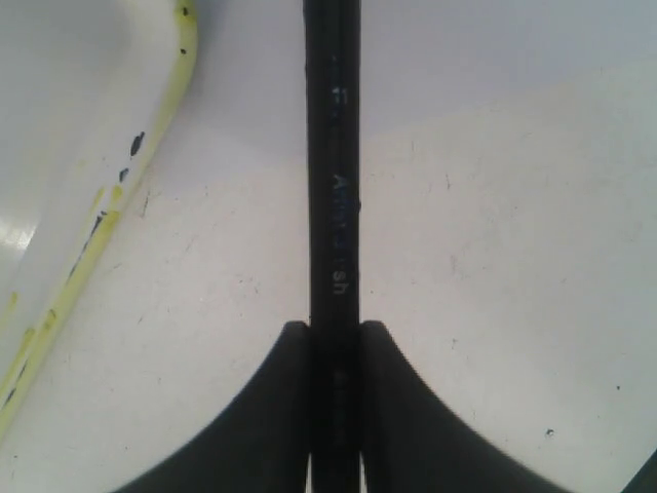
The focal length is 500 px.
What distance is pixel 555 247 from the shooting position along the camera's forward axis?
0.685 feet

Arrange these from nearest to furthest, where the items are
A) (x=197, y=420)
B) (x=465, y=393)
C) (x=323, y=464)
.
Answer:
(x=323, y=464) < (x=197, y=420) < (x=465, y=393)

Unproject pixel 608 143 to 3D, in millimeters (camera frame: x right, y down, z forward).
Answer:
(109, -31, 197)

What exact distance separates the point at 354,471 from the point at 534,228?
0.440 feet

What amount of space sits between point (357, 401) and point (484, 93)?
0.12 meters

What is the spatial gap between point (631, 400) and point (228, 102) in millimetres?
238

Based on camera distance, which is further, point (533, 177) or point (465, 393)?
point (465, 393)

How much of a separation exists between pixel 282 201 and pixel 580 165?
11.7cm

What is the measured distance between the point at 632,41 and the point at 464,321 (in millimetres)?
123

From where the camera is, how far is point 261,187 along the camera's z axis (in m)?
0.17

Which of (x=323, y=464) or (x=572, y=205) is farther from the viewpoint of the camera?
(x=572, y=205)

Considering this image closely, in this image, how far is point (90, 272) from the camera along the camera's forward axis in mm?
163

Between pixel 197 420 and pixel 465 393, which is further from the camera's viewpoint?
pixel 465 393

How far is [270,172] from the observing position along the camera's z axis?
0.565 ft

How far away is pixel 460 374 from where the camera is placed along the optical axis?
0.725ft

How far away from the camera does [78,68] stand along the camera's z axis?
0.15m

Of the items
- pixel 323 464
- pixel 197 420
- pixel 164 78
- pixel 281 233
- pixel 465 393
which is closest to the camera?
pixel 323 464

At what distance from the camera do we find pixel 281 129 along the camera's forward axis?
0.17 metres

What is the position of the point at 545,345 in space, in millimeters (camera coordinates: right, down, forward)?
(97, 54, 226)

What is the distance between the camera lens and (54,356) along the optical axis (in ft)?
0.59

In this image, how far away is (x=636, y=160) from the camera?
20.3 cm

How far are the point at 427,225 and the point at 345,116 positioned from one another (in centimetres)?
10.0

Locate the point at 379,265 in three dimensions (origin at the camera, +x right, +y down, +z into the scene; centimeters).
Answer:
(2.0, 1.6, 19.4)
